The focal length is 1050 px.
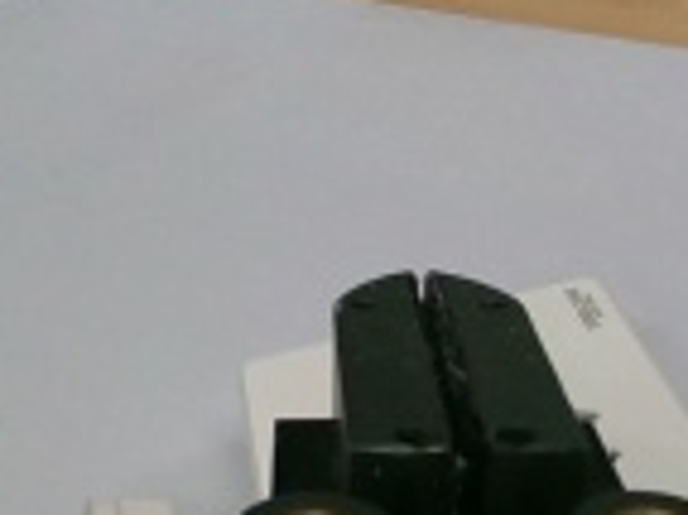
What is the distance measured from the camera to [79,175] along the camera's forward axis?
1.223 ft

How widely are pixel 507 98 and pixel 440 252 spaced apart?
8.7 centimetres

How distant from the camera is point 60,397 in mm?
276

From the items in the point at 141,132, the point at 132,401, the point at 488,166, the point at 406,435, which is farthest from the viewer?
the point at 141,132

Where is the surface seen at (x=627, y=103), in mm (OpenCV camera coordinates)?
(93, -51, 348)

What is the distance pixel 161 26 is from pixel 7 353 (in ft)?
0.717

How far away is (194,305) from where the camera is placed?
29.9cm

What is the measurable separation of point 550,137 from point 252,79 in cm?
12.9

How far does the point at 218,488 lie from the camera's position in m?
0.240

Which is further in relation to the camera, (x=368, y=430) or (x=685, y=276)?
(x=685, y=276)

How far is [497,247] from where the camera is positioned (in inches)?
11.74

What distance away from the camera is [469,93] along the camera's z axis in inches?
14.67

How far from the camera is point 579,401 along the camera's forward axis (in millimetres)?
209

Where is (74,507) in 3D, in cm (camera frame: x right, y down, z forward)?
(-6.3, 5.9, 24.3)

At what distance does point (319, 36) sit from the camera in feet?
1.414

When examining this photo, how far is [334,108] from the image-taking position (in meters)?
0.381

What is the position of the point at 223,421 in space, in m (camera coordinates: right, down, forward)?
(-0.030, 0.041, 0.258)

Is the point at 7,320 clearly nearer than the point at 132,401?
No

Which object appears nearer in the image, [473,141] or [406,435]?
[406,435]

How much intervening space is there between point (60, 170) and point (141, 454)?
15.8 centimetres

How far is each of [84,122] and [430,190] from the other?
155 millimetres

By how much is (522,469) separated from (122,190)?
11.89 inches

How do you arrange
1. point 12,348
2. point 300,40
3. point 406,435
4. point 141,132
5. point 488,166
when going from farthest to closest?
point 300,40 → point 141,132 → point 488,166 → point 12,348 → point 406,435
